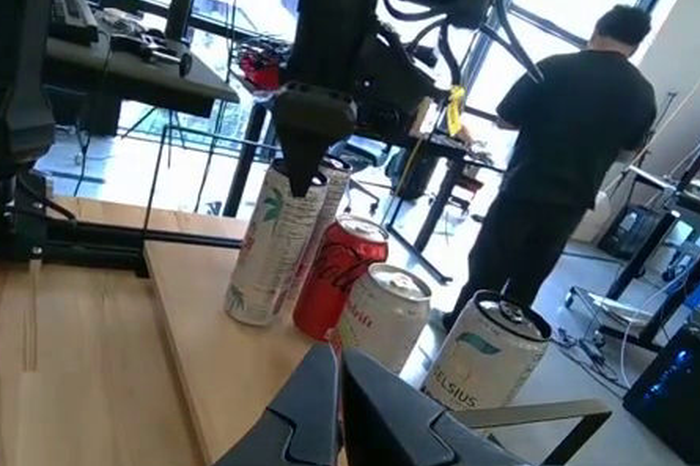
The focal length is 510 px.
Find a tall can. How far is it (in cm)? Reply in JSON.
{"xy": [282, 222], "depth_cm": 45.8}
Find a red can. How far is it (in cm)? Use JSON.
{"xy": [356, 240], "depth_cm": 46.6}
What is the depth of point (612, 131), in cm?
170.2
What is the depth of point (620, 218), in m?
4.947
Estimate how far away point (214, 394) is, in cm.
40.7
